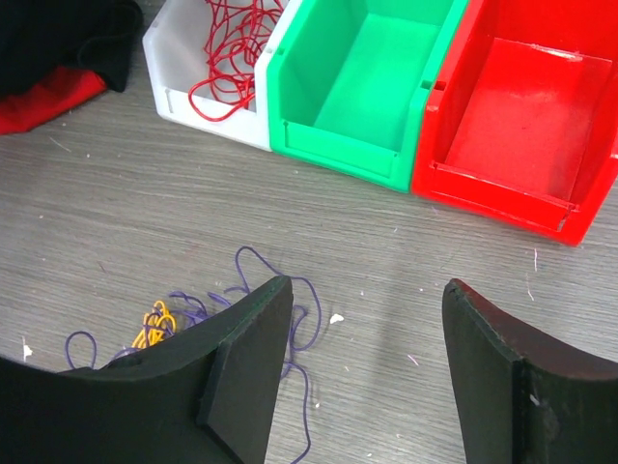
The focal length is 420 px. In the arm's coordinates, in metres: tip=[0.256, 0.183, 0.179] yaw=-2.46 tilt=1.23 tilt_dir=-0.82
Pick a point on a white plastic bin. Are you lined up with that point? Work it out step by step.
White plastic bin: pixel (177, 34)
Going straight down, the gripper lands at: (414, 338)
Error right in the picture ≈ -0.182 m
Error up in the picture ≈ 0.247 m
Picture right, in the arm's axes = (cos(yaw), sin(yaw)) = (cos(-2.46), sin(-2.46)) = (-0.777, -0.630)
Picture up, in the arm's axes = (-sin(yaw), cos(yaw)) = (0.630, -0.777)
Move = error right · picture right + error up · picture up = -0.182 · (-0.777, -0.630) + 0.247 · (0.630, -0.777) = (0.297, -0.077) m
Target = tip + move = (0.256, 0.183) + (0.297, -0.077) = (0.553, 0.106) m
Length of the move = √(0.297² + (-0.077)²) = 0.307 m
Lined up (within 0.02 m)? 0.307 ≥ 0.02, so no
